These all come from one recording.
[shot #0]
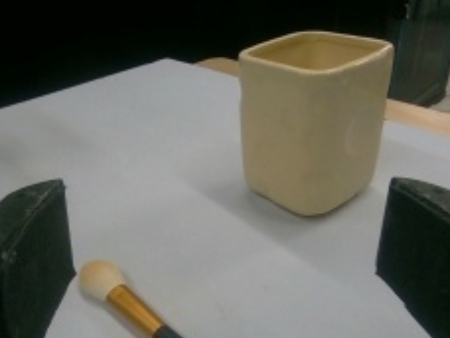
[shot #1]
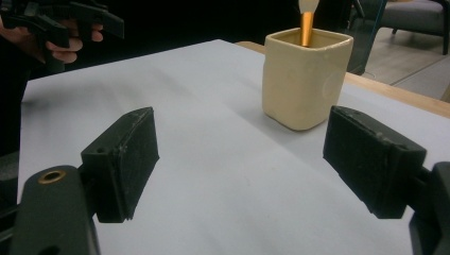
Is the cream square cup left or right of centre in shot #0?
right
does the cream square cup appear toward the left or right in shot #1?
right
